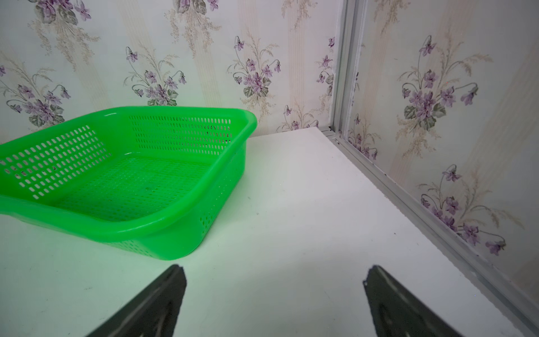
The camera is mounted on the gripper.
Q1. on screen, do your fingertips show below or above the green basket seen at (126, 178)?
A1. In the frame, the fingertips are below the green basket seen at (126, 178).

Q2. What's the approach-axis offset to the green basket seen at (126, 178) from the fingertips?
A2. Looks like 254mm.

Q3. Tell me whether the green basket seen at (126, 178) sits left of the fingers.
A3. Yes

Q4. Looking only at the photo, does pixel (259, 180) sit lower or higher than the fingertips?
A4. In the photo, pixel (259, 180) appears higher than the fingertips.

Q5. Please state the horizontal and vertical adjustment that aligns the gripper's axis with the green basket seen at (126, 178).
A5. Shift 285mm left and 94mm down.

